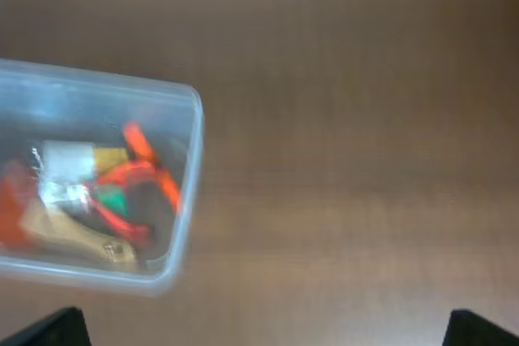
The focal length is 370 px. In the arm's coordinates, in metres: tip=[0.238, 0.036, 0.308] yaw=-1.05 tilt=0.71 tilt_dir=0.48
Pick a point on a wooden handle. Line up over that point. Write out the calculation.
Wooden handle: at (47, 223)
Going straight down, the gripper lands at: (253, 305)
Error right in the image ≈ -0.223 m
Error up in the image ≈ 0.082 m
Image right, in the arm's axes = (cos(yaw), sin(yaw)) = (cos(-1.05), sin(-1.05)) = (0.498, -0.867)
Image up, in the arm's axes = (-sin(yaw), cos(yaw)) = (0.867, 0.498)
Move = error right * image right + error up * image up = -0.223 * (0.498, -0.867) + 0.082 * (0.867, 0.498) = (-0.040, 0.234) m
Target = tip + move = (0.238, 0.036) + (-0.040, 0.234) = (0.198, 0.270) m
Distance to move = sqrt((-0.040)^2 + 0.234^2) = 0.237 m
Lined up before the move (within 0.02 m)? 0.237 >= 0.02, so no
